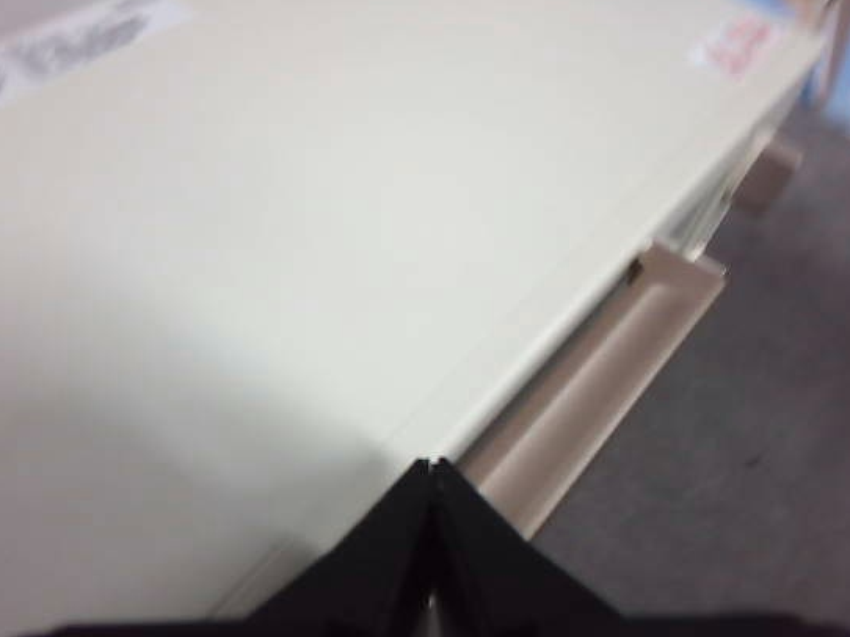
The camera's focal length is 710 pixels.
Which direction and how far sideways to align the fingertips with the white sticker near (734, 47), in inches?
right 4.5 inches
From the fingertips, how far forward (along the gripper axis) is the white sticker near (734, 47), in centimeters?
18.9 centimeters
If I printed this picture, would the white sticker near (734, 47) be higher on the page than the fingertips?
yes
